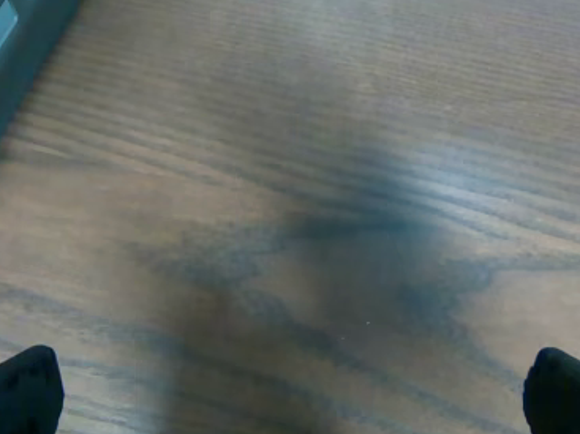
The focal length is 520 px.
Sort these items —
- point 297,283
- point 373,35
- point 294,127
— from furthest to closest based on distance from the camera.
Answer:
1. point 373,35
2. point 294,127
3. point 297,283

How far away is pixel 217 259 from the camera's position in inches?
8.93

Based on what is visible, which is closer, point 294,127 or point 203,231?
point 203,231

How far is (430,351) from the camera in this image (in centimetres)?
21.7

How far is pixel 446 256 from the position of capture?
0.231 meters

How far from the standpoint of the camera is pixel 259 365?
212 millimetres

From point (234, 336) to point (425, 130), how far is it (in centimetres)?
13.5

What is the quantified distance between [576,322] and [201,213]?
6.75 inches

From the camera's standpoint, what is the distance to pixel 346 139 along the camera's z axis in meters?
0.250

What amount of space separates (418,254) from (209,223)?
3.73 inches

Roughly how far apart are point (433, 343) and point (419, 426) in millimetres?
34

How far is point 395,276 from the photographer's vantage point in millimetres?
227

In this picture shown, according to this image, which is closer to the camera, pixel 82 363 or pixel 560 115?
pixel 82 363

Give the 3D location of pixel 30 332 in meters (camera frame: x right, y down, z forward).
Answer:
(-0.107, 0.048, 0.214)

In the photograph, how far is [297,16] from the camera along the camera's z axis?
0.275 m

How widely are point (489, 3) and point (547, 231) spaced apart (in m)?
0.136

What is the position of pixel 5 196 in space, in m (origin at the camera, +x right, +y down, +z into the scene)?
(-0.130, -0.009, 0.234)

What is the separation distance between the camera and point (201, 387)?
20.9 centimetres

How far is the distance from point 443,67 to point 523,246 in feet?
0.335

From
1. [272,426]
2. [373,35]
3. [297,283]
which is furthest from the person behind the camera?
[373,35]

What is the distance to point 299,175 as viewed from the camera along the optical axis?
0.795 feet

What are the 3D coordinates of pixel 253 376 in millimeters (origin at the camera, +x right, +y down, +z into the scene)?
(-15, 65, 211)

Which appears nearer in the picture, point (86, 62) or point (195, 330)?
point (195, 330)
